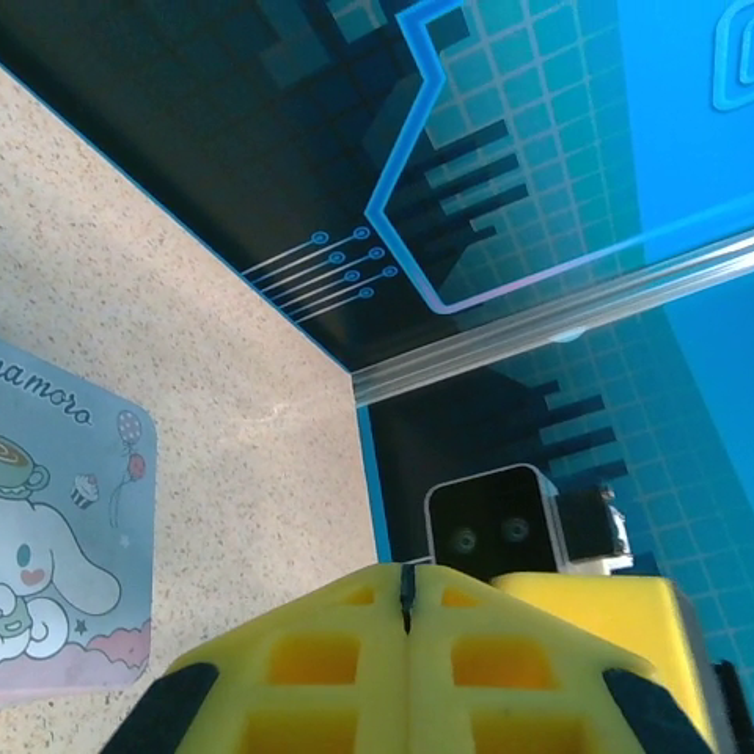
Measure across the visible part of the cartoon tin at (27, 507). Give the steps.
True size: about 12.9 cm
Edge pixels: (27, 354), (27, 696)
Size in the image = 696 - 354 = 342 px
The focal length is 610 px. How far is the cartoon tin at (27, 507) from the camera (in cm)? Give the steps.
Depth = focal length * true size / size in the image = 610 * 12.9 / 342 = 23.0 cm
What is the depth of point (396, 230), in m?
0.642
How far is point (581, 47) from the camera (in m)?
0.496
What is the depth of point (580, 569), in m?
0.190
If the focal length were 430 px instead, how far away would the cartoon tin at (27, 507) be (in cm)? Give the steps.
Depth = focal length * true size / size in the image = 430 * 12.9 / 342 = 16.2 cm
